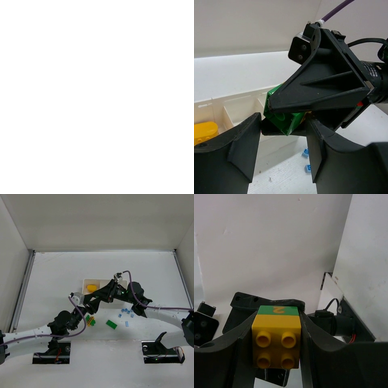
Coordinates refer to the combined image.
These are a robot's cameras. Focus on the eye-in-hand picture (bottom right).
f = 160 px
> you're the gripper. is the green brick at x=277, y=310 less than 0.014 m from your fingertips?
no
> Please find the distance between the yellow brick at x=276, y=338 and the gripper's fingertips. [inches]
About 2.0 in straight-line.
